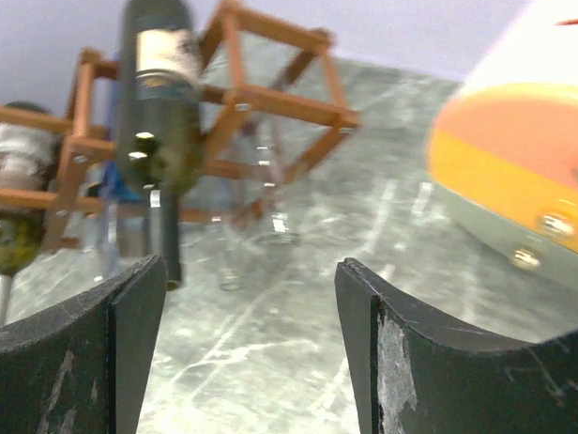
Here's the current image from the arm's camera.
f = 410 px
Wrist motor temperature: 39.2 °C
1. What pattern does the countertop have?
Pale marble-like veins
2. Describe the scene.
A wooden rack holding dark bottles and upside-down clear glasses stands on a grey-green veined surface. A rounded orange and pale object is on the right. Two dark gripper fingers reach in from the bottom.
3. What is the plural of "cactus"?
Cacti or cactuses
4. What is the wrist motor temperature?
39.2 °C
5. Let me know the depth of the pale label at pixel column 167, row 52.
Roughly 348 millimetres
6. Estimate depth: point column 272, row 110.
Roughly 349 millimetres
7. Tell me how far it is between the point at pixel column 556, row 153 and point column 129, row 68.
Roughly 329 millimetres
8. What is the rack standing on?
It stands on a grey-green surface that looks like marble.
